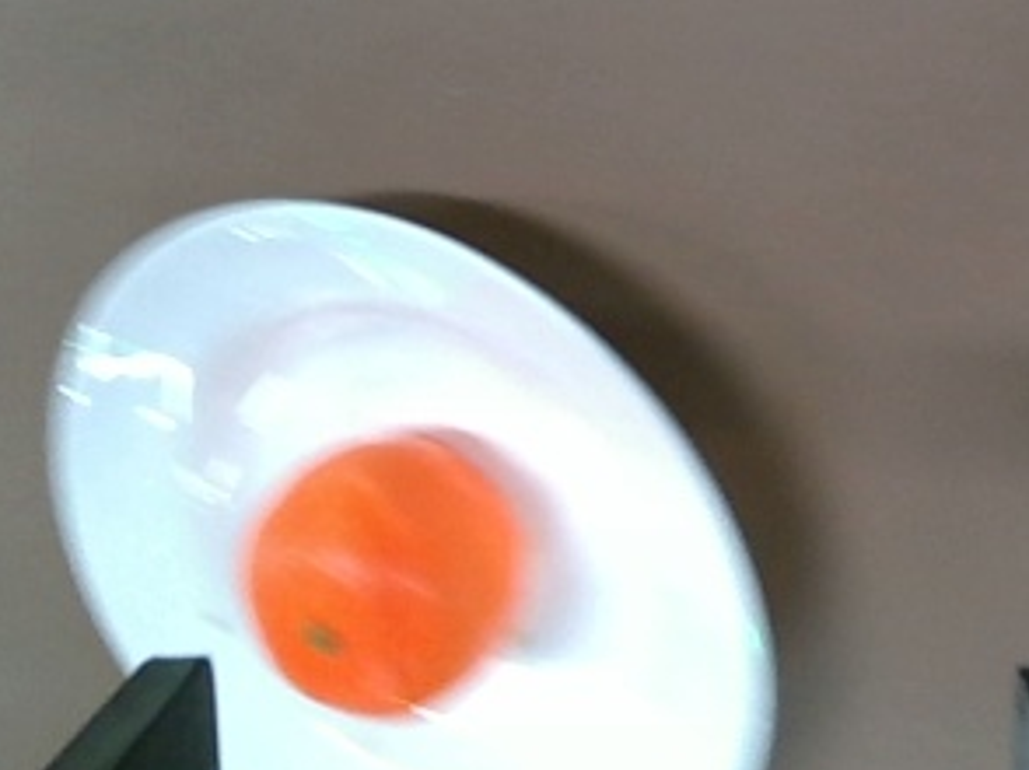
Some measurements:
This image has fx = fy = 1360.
Quick check: is the orange at <393, 551> less than 170 mm wide? Return JSON. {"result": true}
Looking at the picture, is the plate at <267, 337> down or up from the orange at <393, 551>? Just say which. Return JSON. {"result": "up"}
which way should the plate at <267, 337> move sideways to be horizontally centered in the image? one word please. Return JSON. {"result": "right"}
